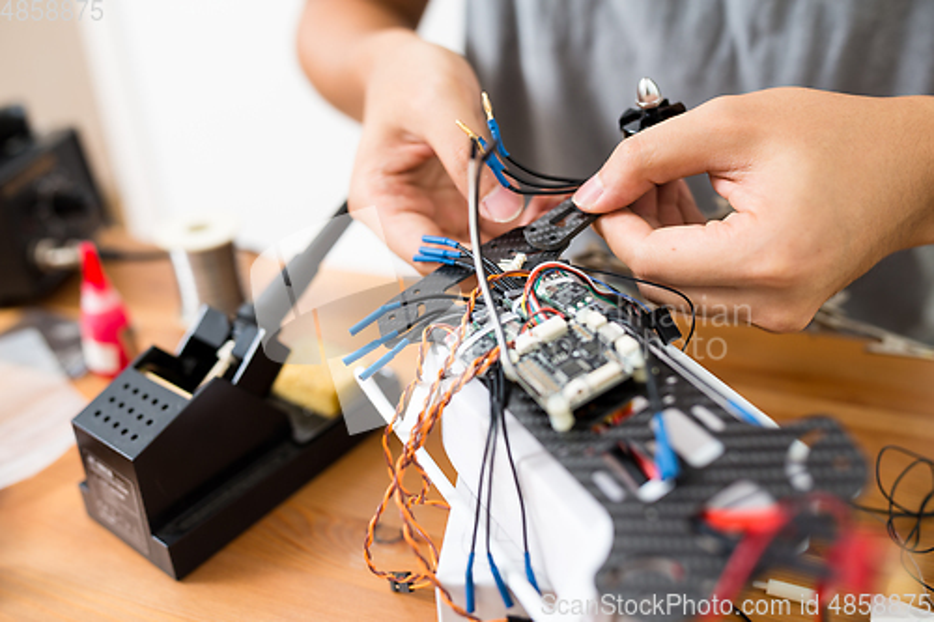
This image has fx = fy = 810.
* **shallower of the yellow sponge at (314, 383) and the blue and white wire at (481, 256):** The blue and white wire.
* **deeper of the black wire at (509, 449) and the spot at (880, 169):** The spot at (880, 169).
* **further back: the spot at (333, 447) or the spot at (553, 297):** The spot at (333, 447).
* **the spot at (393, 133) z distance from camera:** 0.478 metres.
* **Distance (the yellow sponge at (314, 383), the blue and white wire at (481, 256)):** 0.170 metres.
